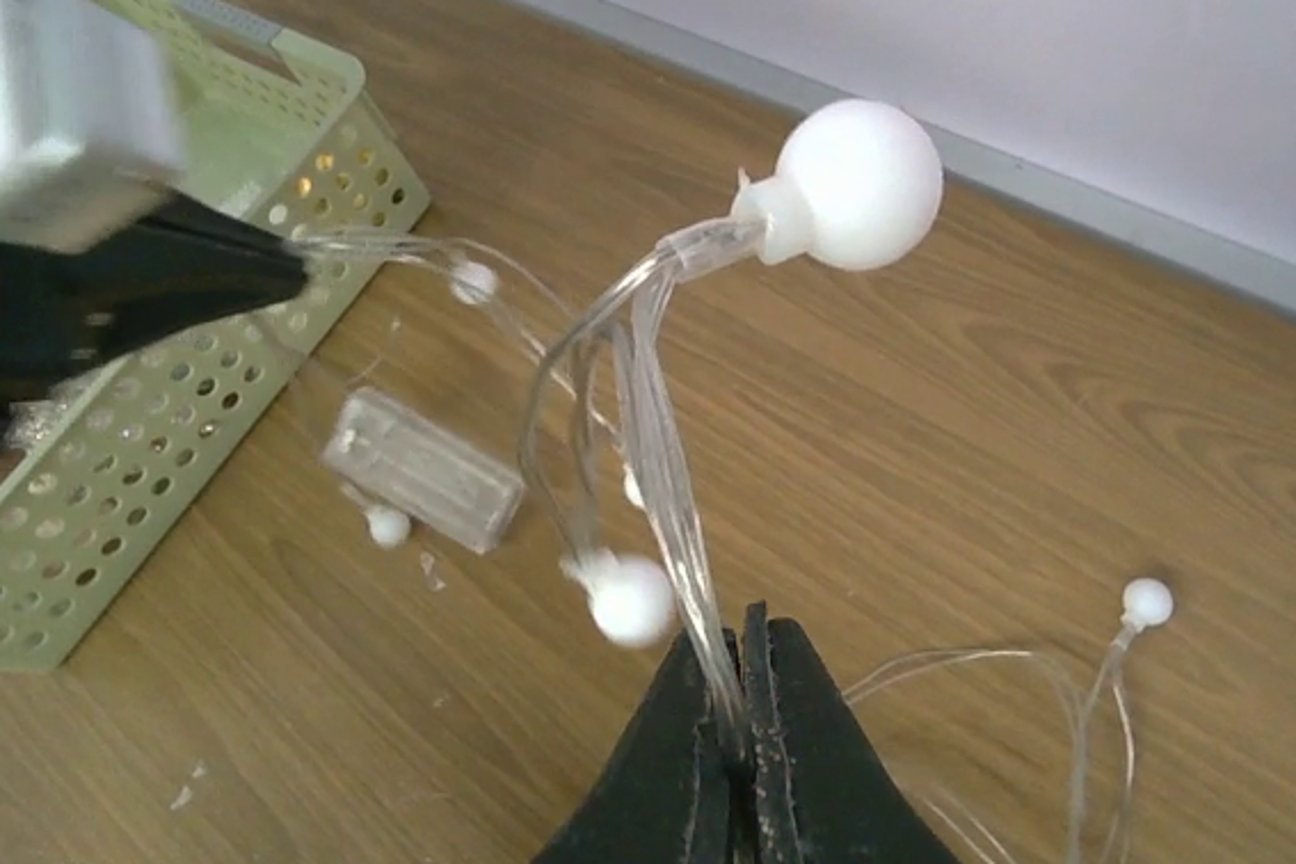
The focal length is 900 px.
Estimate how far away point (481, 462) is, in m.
0.369
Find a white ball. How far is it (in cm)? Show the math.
Location: (632, 600)
Edges: (612, 562), (652, 642)
Apparent size = sqrt((652 - 612)^2 + (642 - 562)^2) = 89 px
Real size ≈ 3.4 cm
Distance from the camera = focal length * real size / apparent size = 900 * 3.4 / 89 = 34.4 cm
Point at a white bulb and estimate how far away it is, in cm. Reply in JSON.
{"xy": [1146, 597], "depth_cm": 30.0}
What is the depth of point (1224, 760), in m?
0.282
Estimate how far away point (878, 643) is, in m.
0.318
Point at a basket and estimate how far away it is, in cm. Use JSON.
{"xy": [190, 414], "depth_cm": 37.8}
